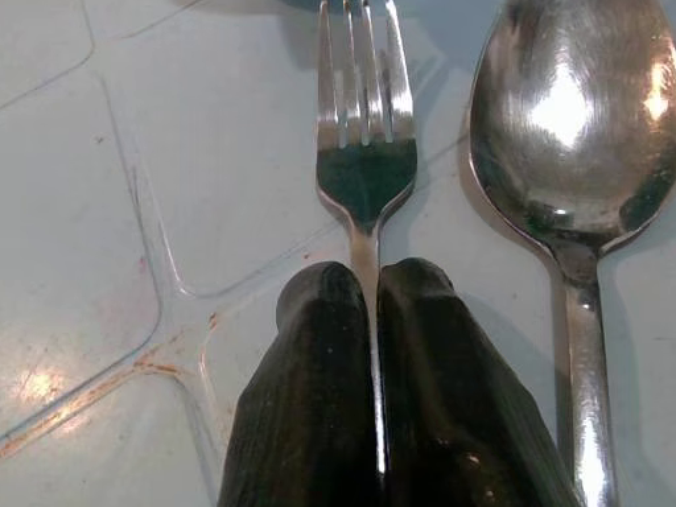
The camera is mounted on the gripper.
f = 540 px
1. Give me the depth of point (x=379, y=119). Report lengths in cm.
12.6
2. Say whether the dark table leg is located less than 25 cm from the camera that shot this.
Can't see any dark table leg.
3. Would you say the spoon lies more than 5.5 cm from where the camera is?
Yep.
